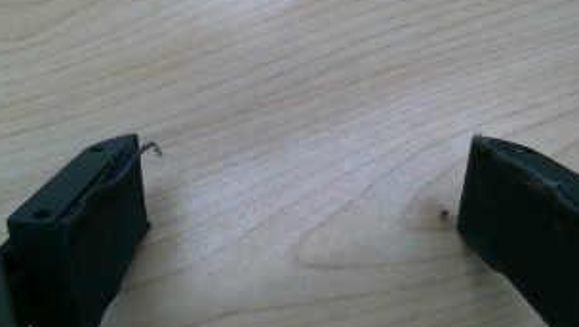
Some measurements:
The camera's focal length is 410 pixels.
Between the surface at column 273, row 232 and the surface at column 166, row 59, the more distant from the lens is the surface at column 166, row 59.
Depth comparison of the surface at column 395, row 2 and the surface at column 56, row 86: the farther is the surface at column 395, row 2.
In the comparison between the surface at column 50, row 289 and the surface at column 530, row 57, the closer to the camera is the surface at column 50, row 289.
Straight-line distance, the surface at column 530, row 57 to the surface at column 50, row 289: 6 inches.
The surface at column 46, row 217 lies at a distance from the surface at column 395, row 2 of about 5 inches.
